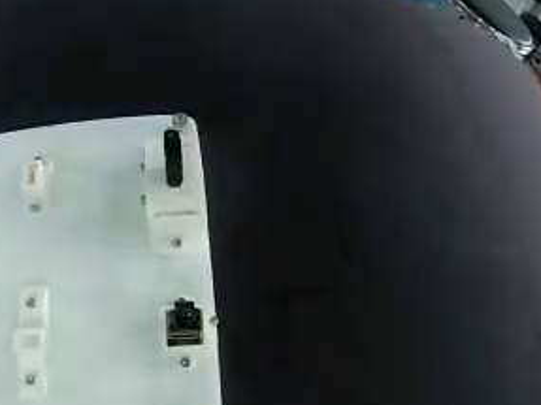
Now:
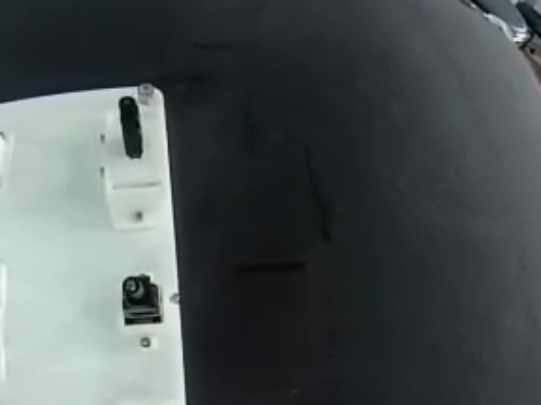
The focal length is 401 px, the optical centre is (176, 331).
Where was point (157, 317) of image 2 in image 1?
[197, 339]
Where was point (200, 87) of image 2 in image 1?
[231, 116]
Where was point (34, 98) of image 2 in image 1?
[71, 124]
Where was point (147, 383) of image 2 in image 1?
[188, 401]
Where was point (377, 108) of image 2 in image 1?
[396, 136]
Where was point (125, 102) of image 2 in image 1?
[169, 135]
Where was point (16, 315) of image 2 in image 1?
[58, 335]
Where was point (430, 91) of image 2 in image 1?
[444, 117]
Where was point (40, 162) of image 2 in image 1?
[80, 188]
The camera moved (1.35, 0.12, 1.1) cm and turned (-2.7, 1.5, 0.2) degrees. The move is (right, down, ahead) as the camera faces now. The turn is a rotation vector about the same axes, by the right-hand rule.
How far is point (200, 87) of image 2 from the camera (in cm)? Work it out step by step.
In image 1: (231, 116)
Lens distortion: too large to triangulate
Depth by eye ≈ 21.3 cm
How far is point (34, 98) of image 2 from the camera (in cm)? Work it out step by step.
In image 1: (71, 124)
Lens distortion: too large to triangulate
Depth by eye ≈ 19.9 cm
